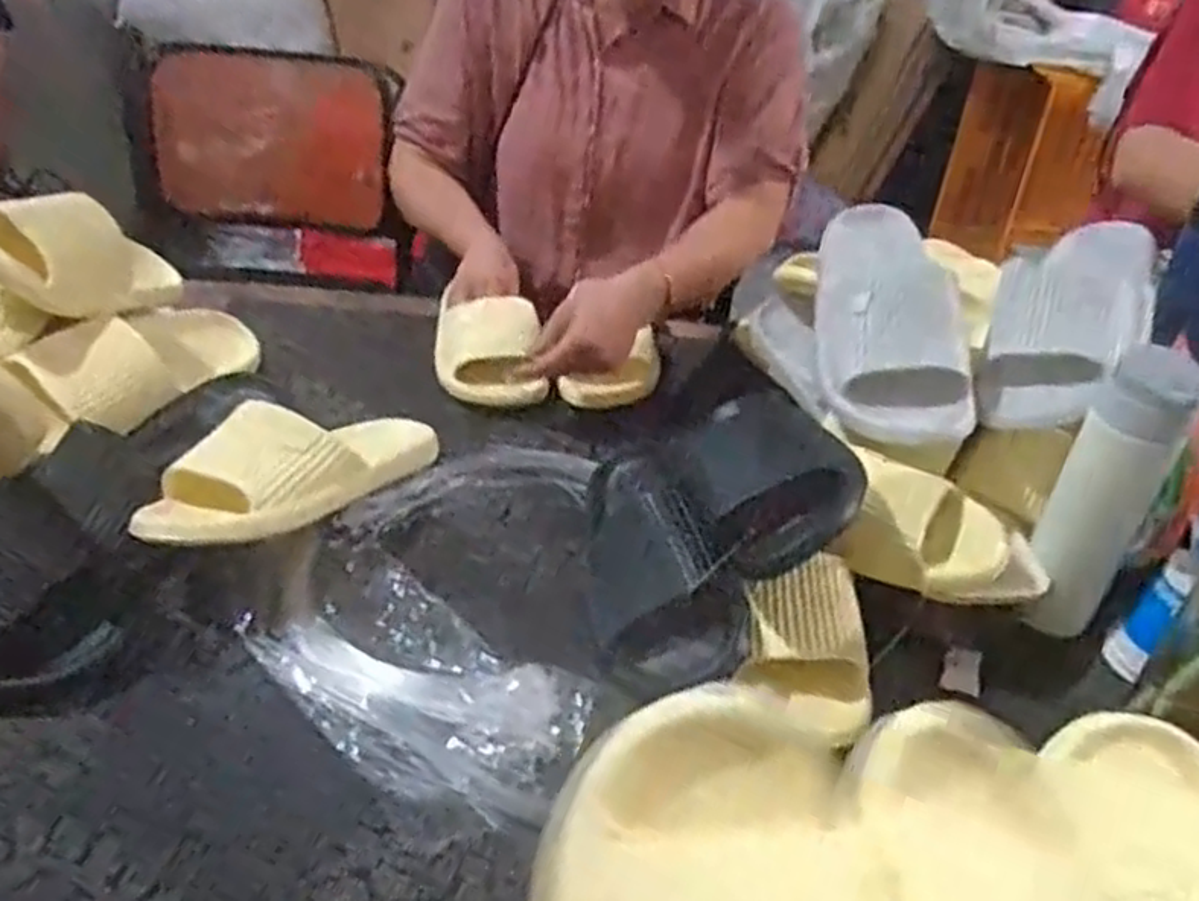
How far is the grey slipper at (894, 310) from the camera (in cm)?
81.6
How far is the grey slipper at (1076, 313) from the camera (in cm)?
86.2
